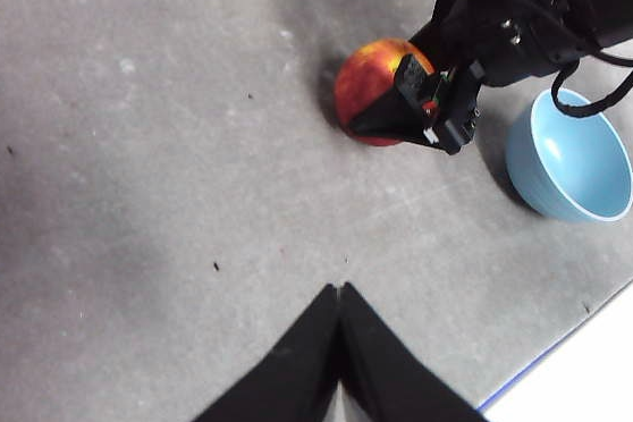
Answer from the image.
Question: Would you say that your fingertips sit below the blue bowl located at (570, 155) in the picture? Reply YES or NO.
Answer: YES

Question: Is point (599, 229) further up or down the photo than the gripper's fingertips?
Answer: Up

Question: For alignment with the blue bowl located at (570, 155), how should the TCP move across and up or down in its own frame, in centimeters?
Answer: Right by 21.9 centimeters / down by 8.7 centimeters

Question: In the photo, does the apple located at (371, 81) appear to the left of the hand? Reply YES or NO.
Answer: NO

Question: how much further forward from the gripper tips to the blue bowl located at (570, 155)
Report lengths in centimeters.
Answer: 36.4 centimeters

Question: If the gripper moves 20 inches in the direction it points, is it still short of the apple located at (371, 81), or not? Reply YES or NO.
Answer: NO

